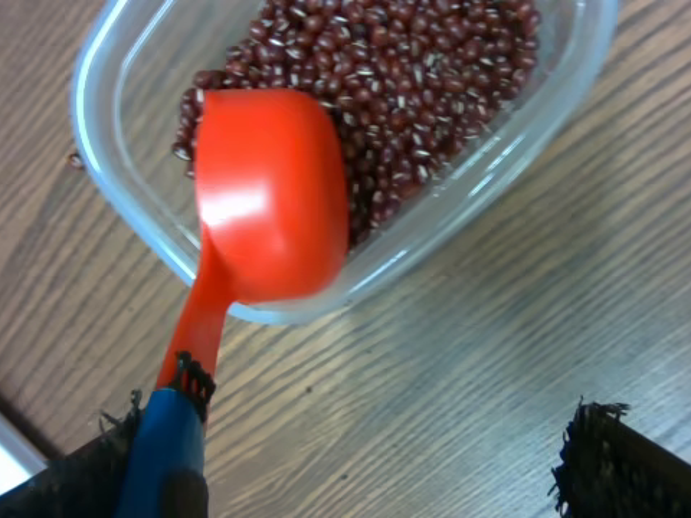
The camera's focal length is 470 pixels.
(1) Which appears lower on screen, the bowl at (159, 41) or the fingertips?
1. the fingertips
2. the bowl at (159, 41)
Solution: 1.
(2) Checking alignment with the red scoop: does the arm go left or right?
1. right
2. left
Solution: 2.
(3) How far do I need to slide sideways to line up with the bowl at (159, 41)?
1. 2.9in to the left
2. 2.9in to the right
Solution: 1.
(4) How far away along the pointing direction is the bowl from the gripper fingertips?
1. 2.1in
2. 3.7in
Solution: 2.
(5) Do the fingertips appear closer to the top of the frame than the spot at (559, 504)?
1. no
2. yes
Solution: 2.
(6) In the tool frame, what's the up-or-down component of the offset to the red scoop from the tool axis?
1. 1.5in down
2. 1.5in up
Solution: 2.
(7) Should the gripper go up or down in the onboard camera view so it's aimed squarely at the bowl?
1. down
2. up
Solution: 2.
